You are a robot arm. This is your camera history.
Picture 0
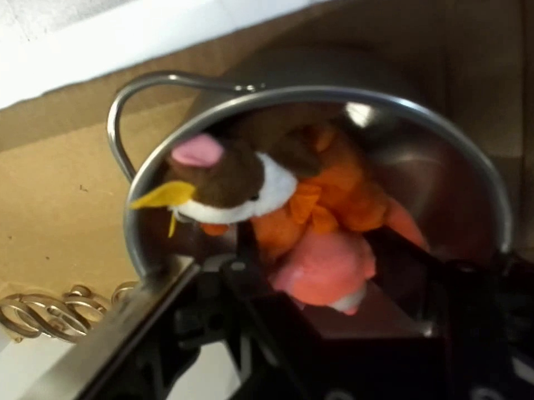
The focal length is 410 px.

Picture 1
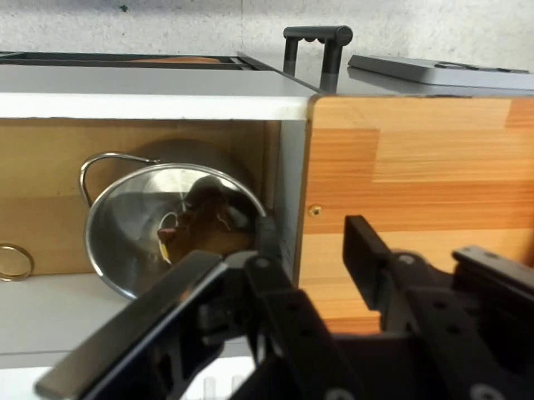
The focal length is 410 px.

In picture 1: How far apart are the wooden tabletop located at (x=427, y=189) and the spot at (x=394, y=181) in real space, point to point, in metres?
about 0.022 meters
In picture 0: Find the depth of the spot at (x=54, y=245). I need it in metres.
about 0.226 meters
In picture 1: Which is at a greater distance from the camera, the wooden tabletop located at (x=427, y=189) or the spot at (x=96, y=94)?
the wooden tabletop located at (x=427, y=189)
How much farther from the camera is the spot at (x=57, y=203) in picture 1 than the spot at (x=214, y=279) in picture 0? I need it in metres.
0.175 meters
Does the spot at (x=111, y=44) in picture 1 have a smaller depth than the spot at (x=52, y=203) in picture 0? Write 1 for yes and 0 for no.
0
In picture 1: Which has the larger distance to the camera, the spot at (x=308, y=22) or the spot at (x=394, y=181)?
the spot at (x=308, y=22)
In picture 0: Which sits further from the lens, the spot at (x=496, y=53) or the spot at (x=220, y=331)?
the spot at (x=496, y=53)
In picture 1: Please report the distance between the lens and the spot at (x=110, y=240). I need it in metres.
about 0.271 meters
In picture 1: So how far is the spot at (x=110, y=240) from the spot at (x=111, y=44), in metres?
about 0.586 meters
